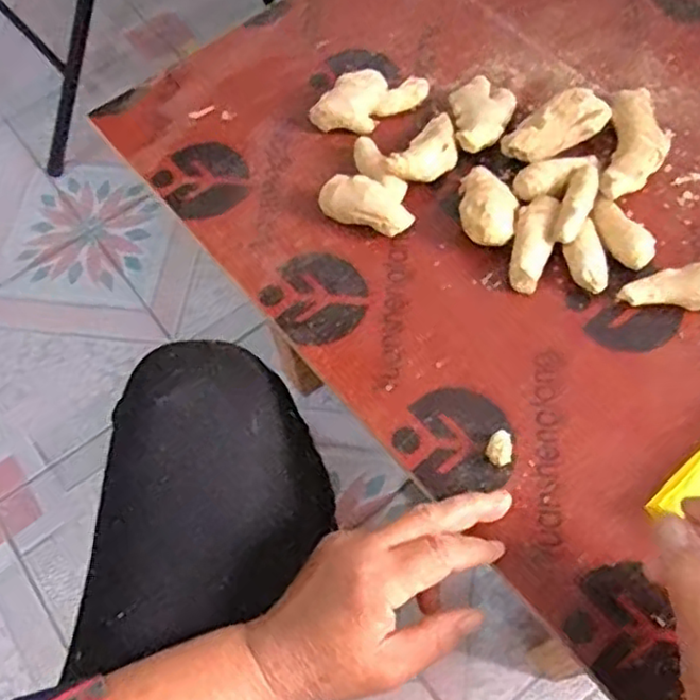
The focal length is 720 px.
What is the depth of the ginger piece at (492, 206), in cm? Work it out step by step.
Edges: (485, 167), (485, 247)
Real size: about 5.4 cm
Size in pixels = 247 - 167 = 80 px
Depth = focal length * real size / size in pixels = 720 * 5.4 / 80 = 48.6 cm
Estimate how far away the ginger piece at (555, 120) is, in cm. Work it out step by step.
Edges: (509, 157), (599, 97)
Real size: about 7.7 cm
Size in pixels = sqrt((599 - 509)^2 + (157 - 97)^2) = 108 px
Depth = focal length * real size / size in pixels = 720 * 7.7 / 108 = 51.3 cm
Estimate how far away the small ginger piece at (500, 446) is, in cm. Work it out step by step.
Edges: (499, 429), (499, 467)
Real size: about 2.2 cm
Size in pixels = 467 - 429 = 38 px
Depth = focal length * real size / size in pixels = 720 * 2.2 / 38 = 41.7 cm
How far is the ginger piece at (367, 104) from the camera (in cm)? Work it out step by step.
Edges: (309, 118), (429, 84)
Real size: about 9.5 cm
Size in pixels = sqrt((429 - 309)^2 + (118 - 84)^2) = 125 px
Depth = focal length * real size / size in pixels = 720 * 9.5 / 125 = 54.7 cm
